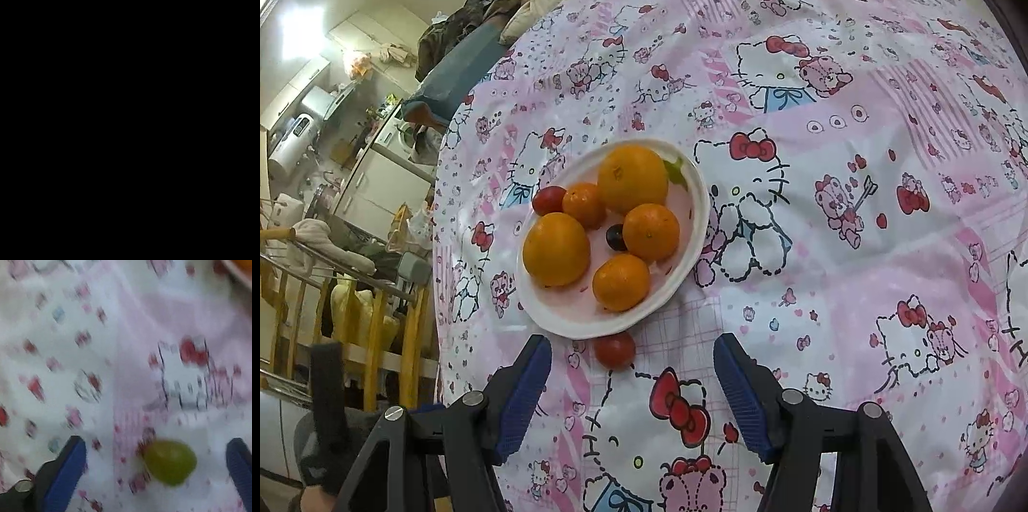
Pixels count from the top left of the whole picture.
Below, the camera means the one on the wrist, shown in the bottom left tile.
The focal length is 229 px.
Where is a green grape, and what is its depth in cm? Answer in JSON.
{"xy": [171, 463], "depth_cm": 12.7}
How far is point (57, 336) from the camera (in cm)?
13.3
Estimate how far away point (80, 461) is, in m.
0.104
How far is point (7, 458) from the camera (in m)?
0.122
